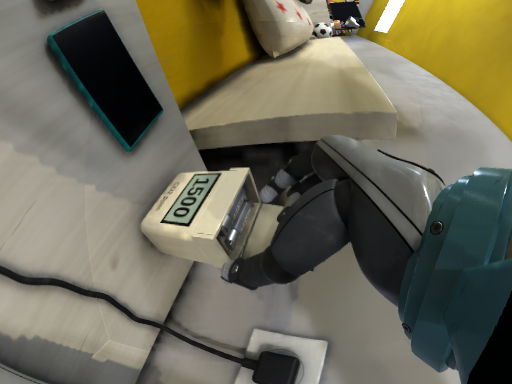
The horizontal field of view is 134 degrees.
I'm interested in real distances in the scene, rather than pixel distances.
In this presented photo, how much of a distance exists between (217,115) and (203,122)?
0.027 meters

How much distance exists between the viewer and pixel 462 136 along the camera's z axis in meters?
0.350

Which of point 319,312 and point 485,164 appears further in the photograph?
point 485,164

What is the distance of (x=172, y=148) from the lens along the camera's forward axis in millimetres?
249

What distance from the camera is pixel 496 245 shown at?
2.4 centimetres

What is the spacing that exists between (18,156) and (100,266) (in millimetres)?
120

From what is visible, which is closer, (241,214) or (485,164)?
(241,214)

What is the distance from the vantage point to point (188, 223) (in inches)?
6.95

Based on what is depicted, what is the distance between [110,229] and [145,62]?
0.599 ft

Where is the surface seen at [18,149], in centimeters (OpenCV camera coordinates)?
(-17.1, -3.1, 8.7)

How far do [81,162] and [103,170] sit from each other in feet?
0.080

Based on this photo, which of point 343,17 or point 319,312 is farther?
point 343,17

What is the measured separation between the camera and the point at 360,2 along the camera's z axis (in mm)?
2654

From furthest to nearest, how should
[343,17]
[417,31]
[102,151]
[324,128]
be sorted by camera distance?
[343,17]
[417,31]
[324,128]
[102,151]

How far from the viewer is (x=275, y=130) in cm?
28.6

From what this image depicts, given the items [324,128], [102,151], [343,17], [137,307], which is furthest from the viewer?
[343,17]

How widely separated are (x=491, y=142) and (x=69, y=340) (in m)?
0.815

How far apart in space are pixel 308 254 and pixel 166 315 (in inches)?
9.24

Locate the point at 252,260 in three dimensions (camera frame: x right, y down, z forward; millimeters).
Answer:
(-2, 38, 116)

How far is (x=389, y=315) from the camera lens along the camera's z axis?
0.181 m

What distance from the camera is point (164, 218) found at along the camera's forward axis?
7.49 inches

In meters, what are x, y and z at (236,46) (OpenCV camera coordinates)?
(-0.064, -0.480, 0.607)

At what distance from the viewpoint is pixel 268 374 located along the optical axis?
0.149m
